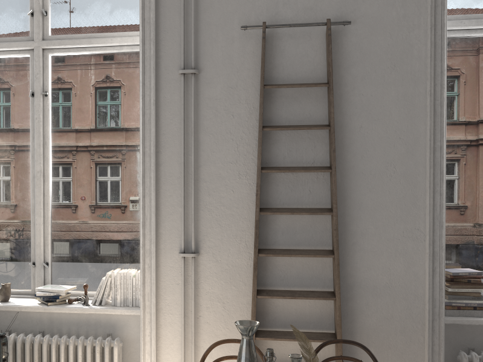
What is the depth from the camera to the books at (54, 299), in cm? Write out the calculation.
Opposite edges: (35, 298), (70, 296)
Physical span across the view ~ 25.5 cm
Apparent span = sqrt((70 - 35)**2 + (298 - 296)**2) = 35 px
Focal length ~ 540 px
Depth = focal length * physical span / apparent span = 540 * 25.5 / 35 = 393.4 cm
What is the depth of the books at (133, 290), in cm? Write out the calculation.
Opposite edges: (132, 268), (132, 306)
Physical span across the view ~ 27.3 cm
Apparent span = 306 - 268 = 38 px
Depth = focal length * physical span / apparent span = 540 * 27.3 / 38 = 387.9 cm
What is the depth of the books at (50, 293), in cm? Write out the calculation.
Opposite edges: (35, 293), (69, 292)
Physical span across the view ~ 24.4 cm
Apparent span = sqrt((69 - 35)**2 + (293 - 292)**2) = 34 px
Depth = focal length * physical span / apparent span = 540 * 24.4 / 34 = 387.5 cm
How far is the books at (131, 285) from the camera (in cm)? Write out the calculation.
Opposite edges: (131, 268), (130, 306)
Physical span across the view ~ 27.5 cm
Apparent span = sqrt((131 - 130)**2 + (306 - 268)**2) = 38 px
Depth = focal length * physical span / apparent span = 540 * 27.5 / 38 = 390.8 cm
